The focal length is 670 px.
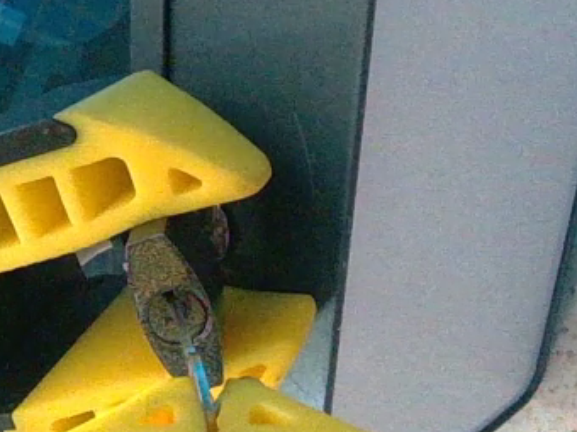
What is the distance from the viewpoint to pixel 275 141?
5.44 inches

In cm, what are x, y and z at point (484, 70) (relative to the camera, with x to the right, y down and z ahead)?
(4.5, -3.4, 15.8)

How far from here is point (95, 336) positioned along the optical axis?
0.475 ft

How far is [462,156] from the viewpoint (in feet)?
0.530

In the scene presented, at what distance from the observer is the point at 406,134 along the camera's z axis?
142 mm

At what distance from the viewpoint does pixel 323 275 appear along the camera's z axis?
141 millimetres

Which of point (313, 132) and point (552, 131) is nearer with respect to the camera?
point (313, 132)

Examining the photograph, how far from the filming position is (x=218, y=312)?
0.123 meters

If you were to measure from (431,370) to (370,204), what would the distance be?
0.066m

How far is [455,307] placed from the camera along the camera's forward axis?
0.602 ft

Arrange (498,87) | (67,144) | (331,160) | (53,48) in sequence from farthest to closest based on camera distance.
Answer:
(53,48) > (498,87) > (331,160) > (67,144)

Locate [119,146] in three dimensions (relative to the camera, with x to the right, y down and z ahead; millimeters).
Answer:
(-30, -12, 113)

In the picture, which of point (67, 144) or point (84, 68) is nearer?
point (67, 144)

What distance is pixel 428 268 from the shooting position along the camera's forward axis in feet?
0.545

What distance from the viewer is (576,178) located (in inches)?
8.45

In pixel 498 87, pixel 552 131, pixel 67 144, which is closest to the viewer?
pixel 67 144

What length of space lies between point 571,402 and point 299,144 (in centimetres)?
16.1

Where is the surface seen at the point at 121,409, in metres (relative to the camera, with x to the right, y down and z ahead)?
(-0.021, 0.024, 0.081)

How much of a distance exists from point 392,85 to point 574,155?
10.0 centimetres

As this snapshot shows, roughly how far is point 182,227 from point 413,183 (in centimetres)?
5.6

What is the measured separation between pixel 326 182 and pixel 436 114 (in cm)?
3.2

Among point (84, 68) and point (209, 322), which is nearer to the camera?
point (209, 322)

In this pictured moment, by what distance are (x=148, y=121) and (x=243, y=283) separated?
5.0 cm
